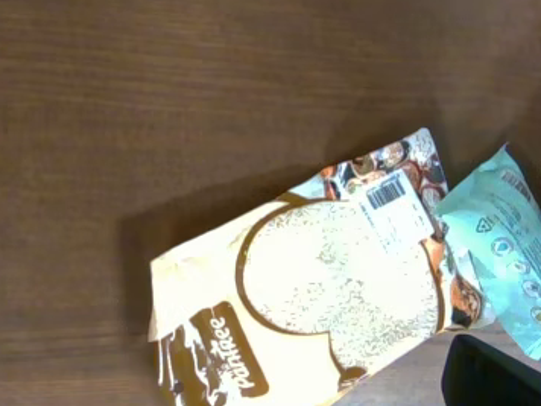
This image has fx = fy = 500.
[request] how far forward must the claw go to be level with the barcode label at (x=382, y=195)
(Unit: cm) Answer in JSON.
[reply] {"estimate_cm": 22.7}
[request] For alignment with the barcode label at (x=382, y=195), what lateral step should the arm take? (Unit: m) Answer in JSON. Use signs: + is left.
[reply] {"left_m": -0.120}
